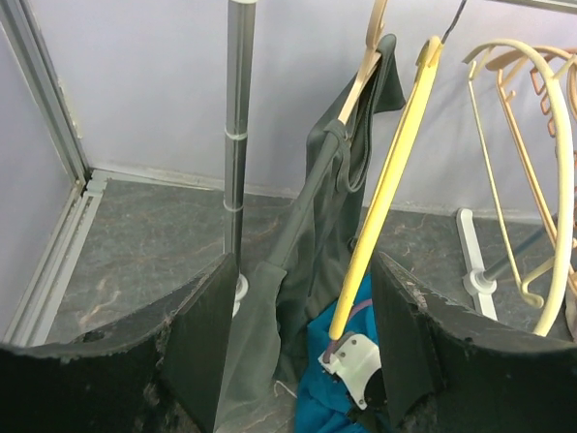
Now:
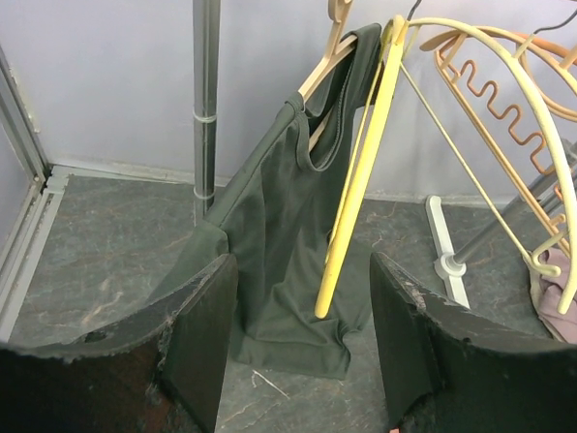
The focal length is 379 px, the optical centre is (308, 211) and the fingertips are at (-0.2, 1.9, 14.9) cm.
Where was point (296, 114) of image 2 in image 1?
[339, 143]
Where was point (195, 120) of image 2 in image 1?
[226, 136]
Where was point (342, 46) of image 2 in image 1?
[371, 66]
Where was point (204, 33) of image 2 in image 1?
[238, 60]
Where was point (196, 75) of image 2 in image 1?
[228, 97]
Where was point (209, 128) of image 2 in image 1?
[240, 145]
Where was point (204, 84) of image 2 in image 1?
[236, 105]
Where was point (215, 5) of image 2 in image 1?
[248, 33]
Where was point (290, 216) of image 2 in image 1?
[325, 235]
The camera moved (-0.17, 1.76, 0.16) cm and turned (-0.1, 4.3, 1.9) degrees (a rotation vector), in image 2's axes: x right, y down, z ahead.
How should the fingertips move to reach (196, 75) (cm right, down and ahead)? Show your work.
Match in image 1: (228, 97)
Lens distortion: small
Corrected for the turn = (228, 97) rotated by (0.1, -4.3, -1.9) degrees = (194, 97)
Disparity in y = 97 − 75 = 22 px
Pixels from centre = 97 − 211 = -114 px
Depth = (focal length × move down − pixels from centre × move ahead) ÷ disparity = (379 × 1.76 − (-114) × 0.16) ÷ 22 = (667.04 − (-18.24)) ÷ 22 = 685.28 ÷ 22 = 31.1 cm
Right of the camera ≈ -9.3 cm
Down from the camera ≈ -11.3 cm
Offset = (right, down, depth) − fingertips = (-9.3, -11.3, 31.1) − (-0.2, 1.9, 14.9) = (-9.1, -13.2, 16.2) cm
Would closing now pinch that exact spot? no
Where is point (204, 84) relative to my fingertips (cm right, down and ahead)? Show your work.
Match in image 1: (236, 105)
Lens distortion: small
Corrected for the turn = (236, 105) rotated by (0.1, -4.3, -1.9) degrees = (202, 105)
Disparity in y = 105 − 84 = 21 px
Pixels from centre = 105 − 211 = -106 px
Depth = (focal length × move down − pixels from centre × move ahead) ÷ disparity = (379 × 1.76 − (-106) × 0.16) ÷ 21 = (667.04 − (-16.96)) ÷ 21 = 684 ÷ 21 = 32.6 cm
Right of the camera = (x − centre x) × depth ÷ focal length = (204 − 308) × 32.6 ÷ 379 = -8.9 cm
Down from the camera = (y − centre y) × depth ÷ focal length = (84 − 211) × 32.6 ÷ 379 = -10.9 cm
Offset = (right, down, depth) − fingertips = (-8.9, -10.9, 32.6) − (-0.2, 1.9, 14.9) = (-8.7, -12.8, 17.7) cm
Would closing now pinch that exact spot? no
